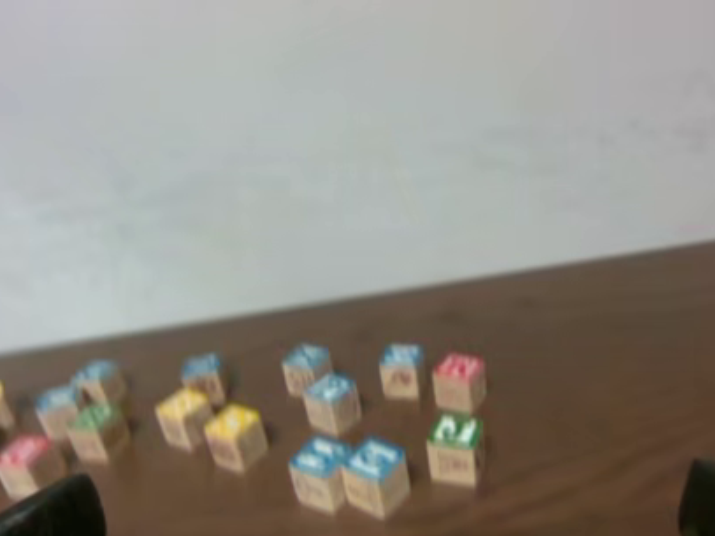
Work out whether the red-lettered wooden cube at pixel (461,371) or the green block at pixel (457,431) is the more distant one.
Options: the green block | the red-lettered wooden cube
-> the red-lettered wooden cube
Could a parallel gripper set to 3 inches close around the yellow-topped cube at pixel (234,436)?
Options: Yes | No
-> Yes
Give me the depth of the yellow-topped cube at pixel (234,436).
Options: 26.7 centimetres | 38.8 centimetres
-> 38.8 centimetres
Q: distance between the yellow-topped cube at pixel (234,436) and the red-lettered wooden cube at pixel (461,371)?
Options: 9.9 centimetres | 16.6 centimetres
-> 16.6 centimetres
